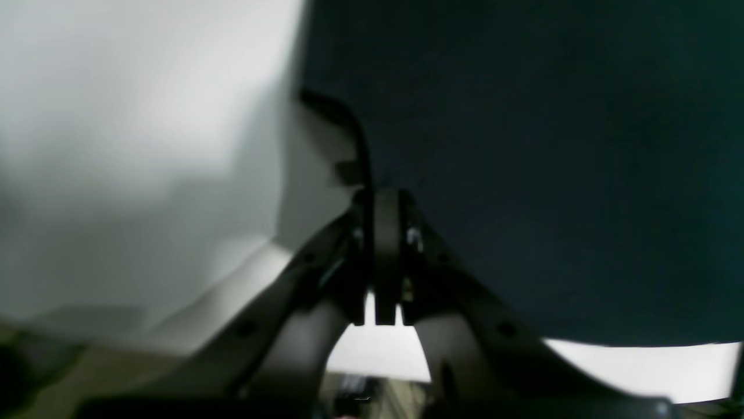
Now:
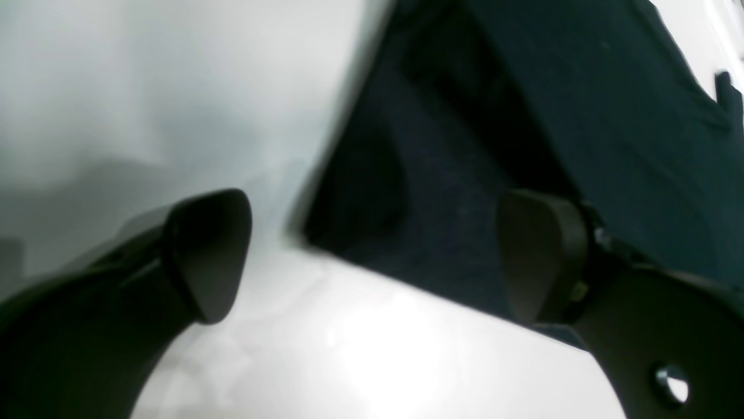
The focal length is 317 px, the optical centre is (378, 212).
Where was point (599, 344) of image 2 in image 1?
on the gripper
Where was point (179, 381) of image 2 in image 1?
[238, 154]
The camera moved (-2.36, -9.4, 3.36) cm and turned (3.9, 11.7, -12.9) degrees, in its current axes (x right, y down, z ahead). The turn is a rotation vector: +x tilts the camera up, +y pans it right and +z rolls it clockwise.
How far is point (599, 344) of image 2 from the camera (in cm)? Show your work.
Same point in image 1: it moves with the camera, so can't triangulate
Depth by eye: about 6.5 cm
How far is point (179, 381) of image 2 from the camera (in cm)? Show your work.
Same point in image 1: (238, 154)
Lens distortion: small
With the camera's turn undone = (238, 154) rotated by (-3.9, -11.7, 12.9) degrees = (172, 130)
Parallax in y = 130 - 381 = -251 px
Pixels from centre = 130 - 212 = -82 px
Depth = (focal length * move down - pixels from centre * move ahead) / parallax = (317 * (-9.4) - (-82) * 3.36) / (-251) = (-2979.8 - (-275.52)) / (-251) = -2704.28 / (-251) = 10.8 cm
